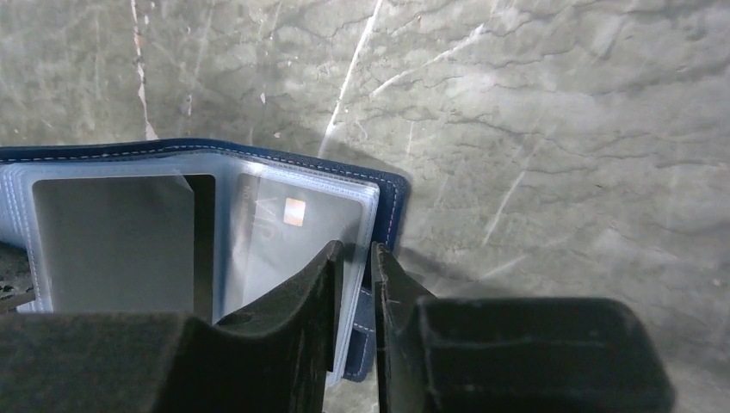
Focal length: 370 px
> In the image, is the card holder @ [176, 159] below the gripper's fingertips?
no
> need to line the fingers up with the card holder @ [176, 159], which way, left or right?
left
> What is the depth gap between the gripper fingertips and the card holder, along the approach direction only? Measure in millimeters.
30mm
